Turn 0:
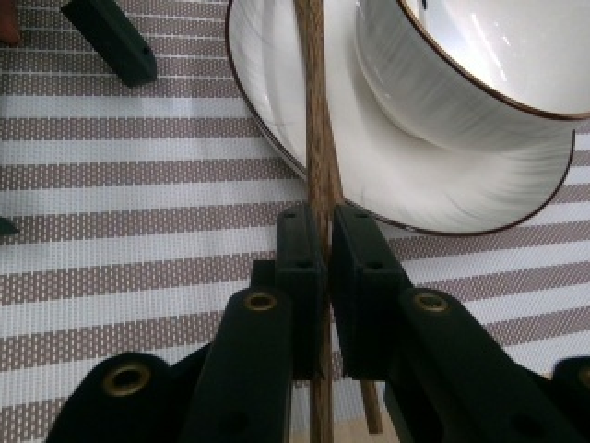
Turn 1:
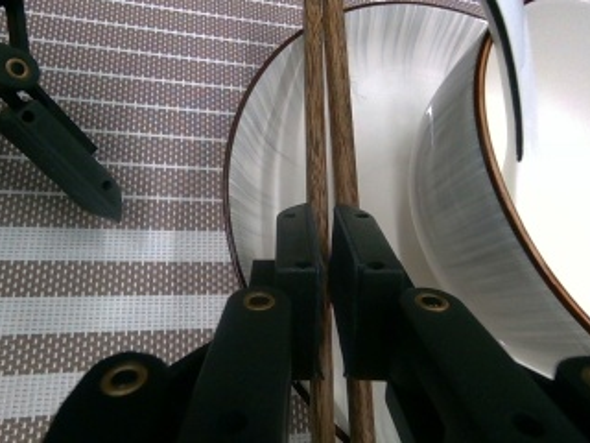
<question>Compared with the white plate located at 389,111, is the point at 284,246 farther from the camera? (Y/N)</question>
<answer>N</answer>
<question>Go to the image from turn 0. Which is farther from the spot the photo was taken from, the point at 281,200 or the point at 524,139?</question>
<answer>point at 281,200</answer>
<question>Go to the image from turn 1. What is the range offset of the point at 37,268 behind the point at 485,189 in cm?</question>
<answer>3.6</answer>
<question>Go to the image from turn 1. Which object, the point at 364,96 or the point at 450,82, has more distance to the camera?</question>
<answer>point at 364,96</answer>
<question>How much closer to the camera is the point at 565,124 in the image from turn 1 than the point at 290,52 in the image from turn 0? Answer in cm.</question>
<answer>6.0</answer>
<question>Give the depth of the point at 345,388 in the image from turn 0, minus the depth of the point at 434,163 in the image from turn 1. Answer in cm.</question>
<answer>5.6</answer>
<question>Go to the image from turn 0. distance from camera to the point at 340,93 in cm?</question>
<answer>20.4</answer>
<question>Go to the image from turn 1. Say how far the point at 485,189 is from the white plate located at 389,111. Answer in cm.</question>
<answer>9.4</answer>
